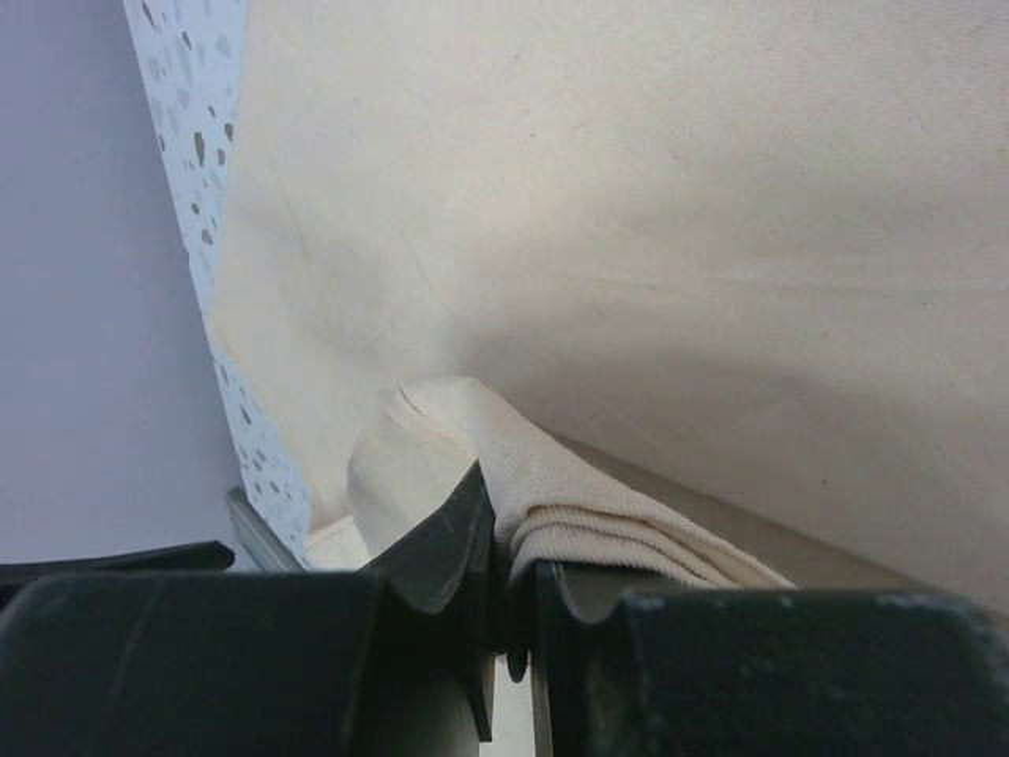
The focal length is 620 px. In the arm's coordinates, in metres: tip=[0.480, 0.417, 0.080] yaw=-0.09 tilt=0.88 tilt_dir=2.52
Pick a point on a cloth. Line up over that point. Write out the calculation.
Cloth: pixel (702, 229)
Where the gripper would land: (653, 386)
Gap right in the image ≈ 0.011 m
Gap up in the image ≈ 0.049 m
Image right, in the arm's axes = (cos(yaw), sin(yaw)) = (cos(-0.09), sin(-0.09)) = (0.996, -0.090)
Image up, in the arm's axes = (-sin(yaw), cos(yaw)) = (0.090, 0.996)
Move = gap right * image right + gap up * image up = 0.011 * (0.996, -0.090) + 0.049 * (0.090, 0.996) = (0.015, 0.048) m
New position = tip + move = (0.480, 0.417) + (0.015, 0.048) = (0.495, 0.465) m
Distance to move = sqrt(0.015^2 + 0.048^2) = 0.050 m
Lined up before the move (within 0.02 m)? 0.050 >= 0.02, so no
